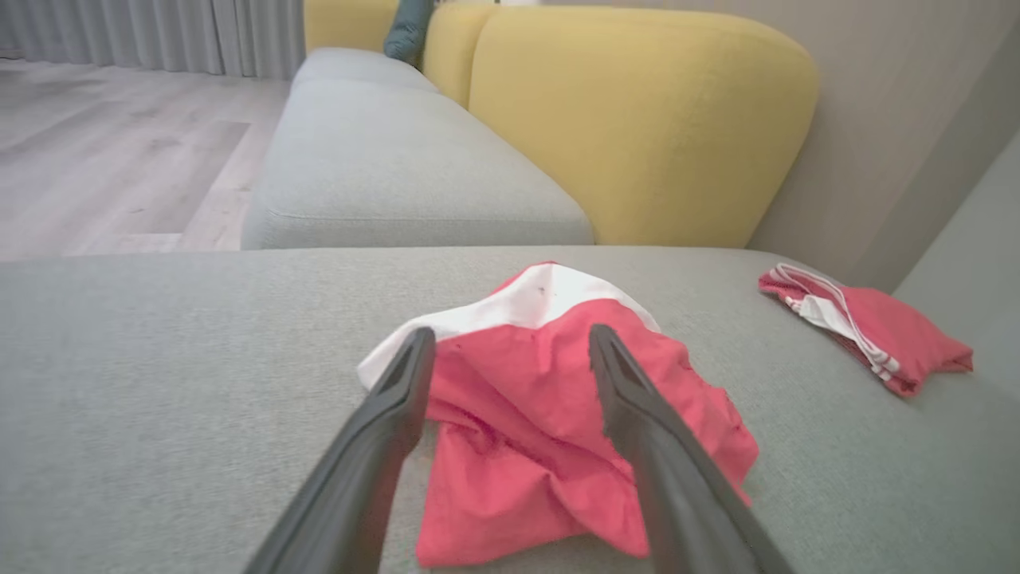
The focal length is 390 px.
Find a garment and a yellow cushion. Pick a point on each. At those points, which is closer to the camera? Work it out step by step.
Garment: pixel (532, 477), depth: about 17.5 cm
Yellow cushion: pixel (649, 100), depth: about 62.3 cm
Depths: 17.5 < 62.3
Closer to the camera: garment
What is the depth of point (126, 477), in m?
0.175
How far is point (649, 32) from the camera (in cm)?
64.5
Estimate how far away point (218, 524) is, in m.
0.168
